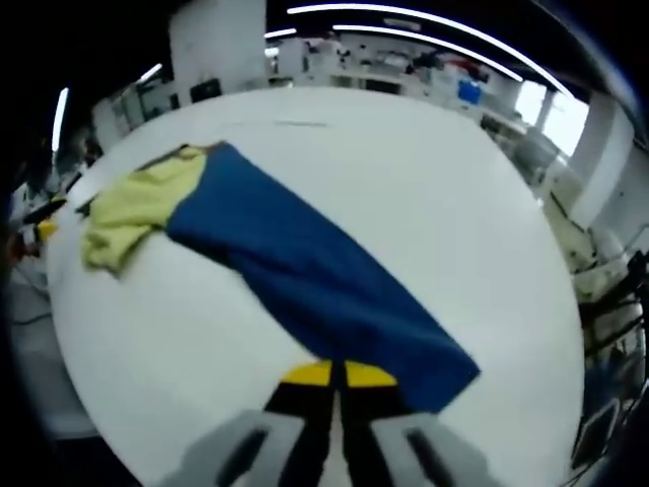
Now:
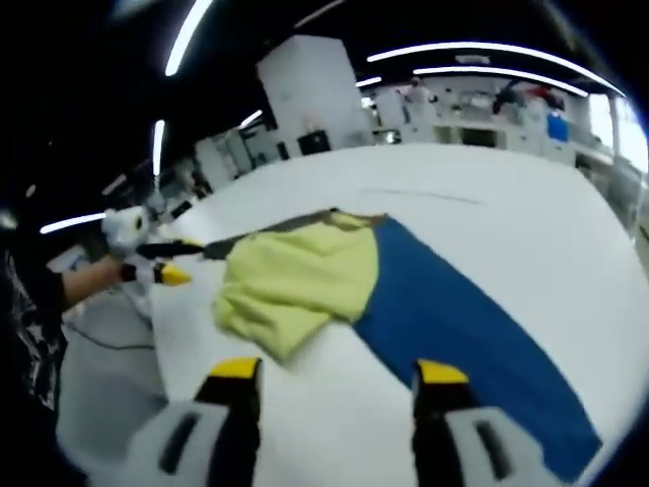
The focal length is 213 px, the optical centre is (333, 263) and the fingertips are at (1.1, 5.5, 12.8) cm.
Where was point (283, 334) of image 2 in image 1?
[113, 248]
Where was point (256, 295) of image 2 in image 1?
[101, 225]
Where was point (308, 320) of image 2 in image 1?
[132, 233]
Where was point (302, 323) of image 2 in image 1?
[127, 236]
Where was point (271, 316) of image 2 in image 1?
[107, 237]
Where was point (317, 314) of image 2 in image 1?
[140, 227]
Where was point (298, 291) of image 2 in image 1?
[131, 214]
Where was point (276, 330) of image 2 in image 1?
[110, 247]
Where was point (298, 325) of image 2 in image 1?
[124, 238]
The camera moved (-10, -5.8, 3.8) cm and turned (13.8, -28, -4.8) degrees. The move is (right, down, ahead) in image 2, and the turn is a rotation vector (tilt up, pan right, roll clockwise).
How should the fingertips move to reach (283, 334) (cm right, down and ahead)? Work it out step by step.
In image 1: (113, 248)
Lens distortion: too large to triangulate
Depth: about 19.9 cm
Right of the camera: about -4.9 cm
Down from the camera: about 7.1 cm
Offset = (right, down, depth) - fingertips = (-4.9, 7.1, 19.9) - (1.1, 5.5, 12.8) = (-6.0, 1.6, 7.1) cm
Between the fingers? no
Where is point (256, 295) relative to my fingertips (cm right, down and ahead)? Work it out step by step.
In image 1: (101, 225)
Lens distortion: too large to triangulate
Depth: about 25.3 cm
Right of the camera: about -9.7 cm
Down from the camera: about 4.0 cm
Offset = (right, down, depth) - fingertips = (-9.7, 4.0, 25.3) - (1.1, 5.5, 12.8) = (-10.8, -1.5, 12.5) cm
Between the fingers? no
